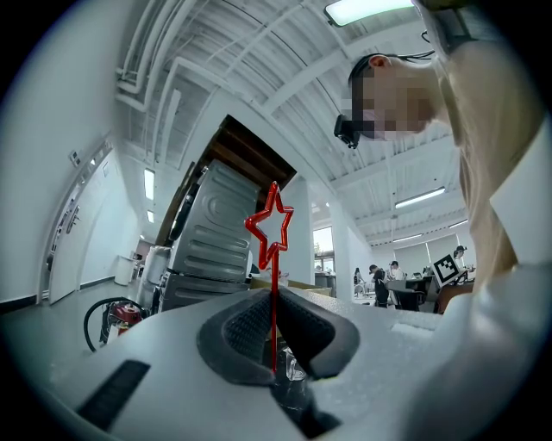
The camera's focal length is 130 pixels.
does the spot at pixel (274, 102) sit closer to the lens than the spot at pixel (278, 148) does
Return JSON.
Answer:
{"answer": true}
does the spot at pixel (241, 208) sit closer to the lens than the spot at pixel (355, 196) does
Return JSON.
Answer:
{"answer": true}
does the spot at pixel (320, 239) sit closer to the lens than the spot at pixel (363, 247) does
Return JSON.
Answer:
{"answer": false}
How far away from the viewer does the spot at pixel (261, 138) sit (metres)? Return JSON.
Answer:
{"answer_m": 1.40}
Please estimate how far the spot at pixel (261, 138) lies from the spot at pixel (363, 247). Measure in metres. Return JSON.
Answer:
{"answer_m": 4.43}
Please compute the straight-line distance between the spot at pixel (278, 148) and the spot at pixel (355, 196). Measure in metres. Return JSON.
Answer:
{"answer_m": 2.07}
